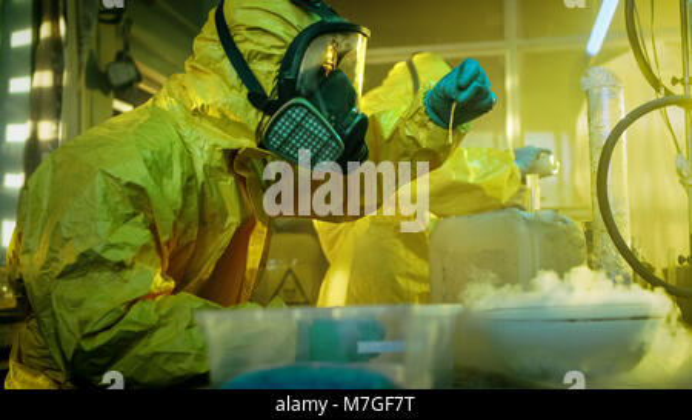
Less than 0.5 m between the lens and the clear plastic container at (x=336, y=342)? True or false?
false
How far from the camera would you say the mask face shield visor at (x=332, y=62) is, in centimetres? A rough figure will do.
142
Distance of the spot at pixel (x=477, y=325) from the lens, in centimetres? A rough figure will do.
117
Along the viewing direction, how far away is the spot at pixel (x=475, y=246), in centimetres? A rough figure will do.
129
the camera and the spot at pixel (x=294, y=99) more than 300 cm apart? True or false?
false
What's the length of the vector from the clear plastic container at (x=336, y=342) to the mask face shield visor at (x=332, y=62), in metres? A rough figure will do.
0.53
